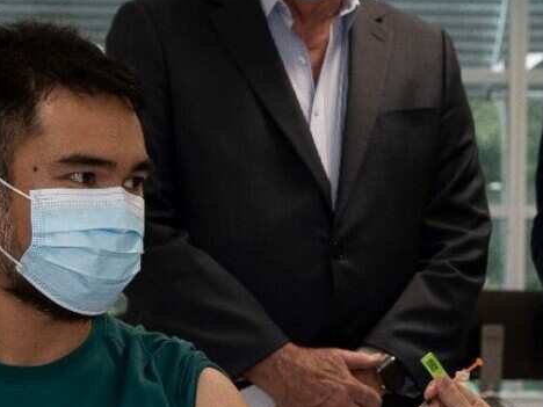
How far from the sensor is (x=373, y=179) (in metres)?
2.21

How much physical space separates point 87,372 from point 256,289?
635 mm

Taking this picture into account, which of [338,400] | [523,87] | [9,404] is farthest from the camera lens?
[523,87]

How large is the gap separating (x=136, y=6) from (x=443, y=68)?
502 mm

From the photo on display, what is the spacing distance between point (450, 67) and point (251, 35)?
34cm

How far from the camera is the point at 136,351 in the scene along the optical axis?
160 cm

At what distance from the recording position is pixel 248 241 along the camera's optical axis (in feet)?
7.11

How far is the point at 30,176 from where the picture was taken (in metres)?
1.61

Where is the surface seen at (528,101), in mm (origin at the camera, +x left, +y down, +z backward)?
(-1416, -563, -7942)

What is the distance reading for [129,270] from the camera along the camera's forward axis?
5.41 feet

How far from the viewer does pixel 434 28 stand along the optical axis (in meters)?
2.42

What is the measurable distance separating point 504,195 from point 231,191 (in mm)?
5911

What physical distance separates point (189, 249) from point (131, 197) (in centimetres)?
47

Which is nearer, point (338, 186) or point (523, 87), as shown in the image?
point (338, 186)

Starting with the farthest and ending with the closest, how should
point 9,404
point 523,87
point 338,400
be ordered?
point 523,87 → point 338,400 → point 9,404

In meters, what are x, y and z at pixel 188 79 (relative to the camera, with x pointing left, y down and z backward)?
(0.13, -0.19, -2.22)

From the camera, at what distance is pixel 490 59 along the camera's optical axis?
797cm

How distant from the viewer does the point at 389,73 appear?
2285 millimetres

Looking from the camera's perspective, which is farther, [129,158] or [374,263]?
[374,263]

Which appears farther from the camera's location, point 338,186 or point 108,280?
point 338,186

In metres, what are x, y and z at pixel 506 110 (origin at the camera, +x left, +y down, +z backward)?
(-1.30, -0.51, -7.96)

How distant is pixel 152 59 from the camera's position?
7.34 ft

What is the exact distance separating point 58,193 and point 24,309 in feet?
0.43
